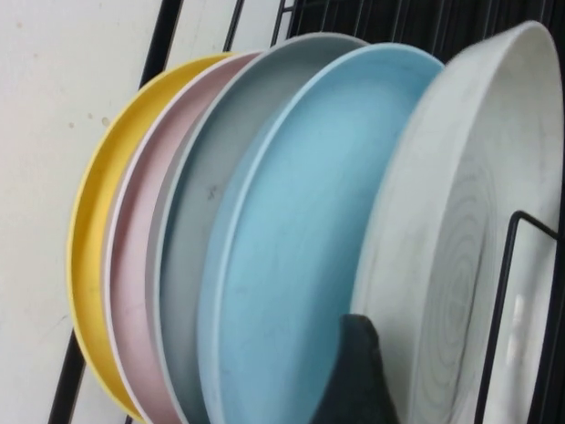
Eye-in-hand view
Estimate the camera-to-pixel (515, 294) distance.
27.2 cm.
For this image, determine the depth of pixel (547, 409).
28.4 cm.
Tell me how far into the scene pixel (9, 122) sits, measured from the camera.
27.0 cm.
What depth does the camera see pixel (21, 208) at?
27.6 cm.
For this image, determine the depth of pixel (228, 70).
24.3 cm.
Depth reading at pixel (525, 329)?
28.0 cm.
